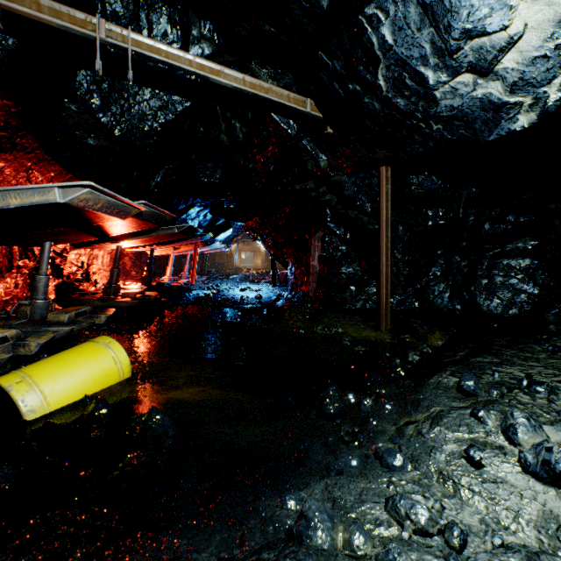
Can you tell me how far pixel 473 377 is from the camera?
284cm

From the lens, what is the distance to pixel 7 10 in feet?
9.68

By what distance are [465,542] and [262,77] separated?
23.0 ft

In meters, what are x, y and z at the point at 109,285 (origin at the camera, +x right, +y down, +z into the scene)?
(-4.89, 0.14, 8.00)

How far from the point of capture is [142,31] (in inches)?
217

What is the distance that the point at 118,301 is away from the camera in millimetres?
7492

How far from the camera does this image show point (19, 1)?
2939mm

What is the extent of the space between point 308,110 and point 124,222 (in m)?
3.82

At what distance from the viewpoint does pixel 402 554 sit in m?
1.33

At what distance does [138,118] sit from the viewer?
20.7 ft

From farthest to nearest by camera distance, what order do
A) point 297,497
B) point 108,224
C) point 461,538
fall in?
point 108,224 → point 297,497 → point 461,538

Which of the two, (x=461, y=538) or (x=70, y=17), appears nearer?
(x=461, y=538)

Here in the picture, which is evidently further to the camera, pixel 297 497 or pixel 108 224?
pixel 108 224

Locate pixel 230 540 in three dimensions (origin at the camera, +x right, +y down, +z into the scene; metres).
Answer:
(-0.27, 1.41, 1.53)

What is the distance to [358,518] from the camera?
5.49ft

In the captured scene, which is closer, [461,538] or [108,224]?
[461,538]

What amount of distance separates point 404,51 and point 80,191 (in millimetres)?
3602

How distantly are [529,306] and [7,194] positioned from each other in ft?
30.5

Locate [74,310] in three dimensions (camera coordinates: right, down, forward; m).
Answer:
(-3.92, 0.58, 5.35)

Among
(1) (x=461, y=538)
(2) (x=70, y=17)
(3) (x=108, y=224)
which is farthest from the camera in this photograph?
(3) (x=108, y=224)

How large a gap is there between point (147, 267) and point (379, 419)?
1021 cm

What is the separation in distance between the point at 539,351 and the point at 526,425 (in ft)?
8.66

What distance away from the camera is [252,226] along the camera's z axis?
11469mm
